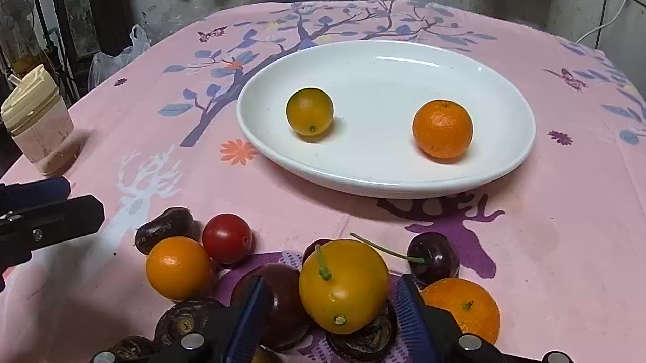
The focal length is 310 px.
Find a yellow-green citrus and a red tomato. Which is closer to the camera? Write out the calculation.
Yellow-green citrus: pixel (309, 111), depth ≈ 22.9 cm
Red tomato: pixel (227, 238), depth ≈ 16.7 cm
Comparison: 16.7 < 22.9
Answer: red tomato
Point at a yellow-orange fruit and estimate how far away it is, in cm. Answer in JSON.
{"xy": [342, 286], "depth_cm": 11.0}
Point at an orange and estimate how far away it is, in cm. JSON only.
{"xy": [442, 129], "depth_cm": 20.1}
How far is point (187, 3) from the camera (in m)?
1.04
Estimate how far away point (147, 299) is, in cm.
16.4
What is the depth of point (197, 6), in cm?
107.7
